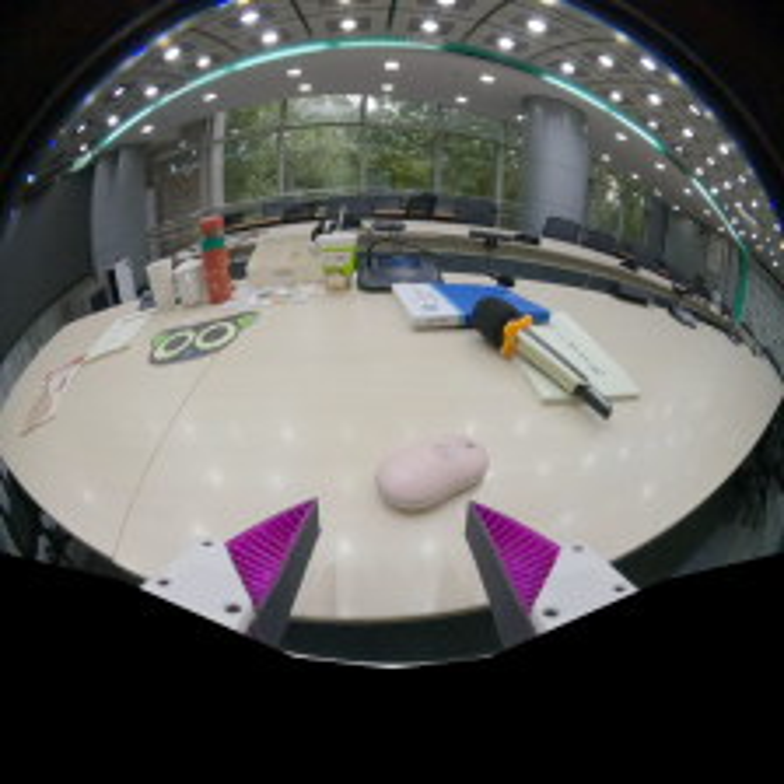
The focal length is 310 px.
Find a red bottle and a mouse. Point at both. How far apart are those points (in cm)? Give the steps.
Red bottle: at (215, 243), depth: about 56.3 cm
Mouse: at (425, 474), depth: about 23.8 cm
Offset in the image plane: about 60.1 cm
Depth offset = 56.3 - 23.8 = 32.5 cm
Distance = sqrt(offset in the image plane^2 + depth offset^2) = sqrt(60.1^2 + 32.5^2) = 68.3 cm
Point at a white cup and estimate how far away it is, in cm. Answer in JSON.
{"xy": [159, 274], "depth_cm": 56.3}
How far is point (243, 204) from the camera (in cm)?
398.0
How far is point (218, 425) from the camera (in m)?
0.312
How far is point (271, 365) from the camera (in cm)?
41.5
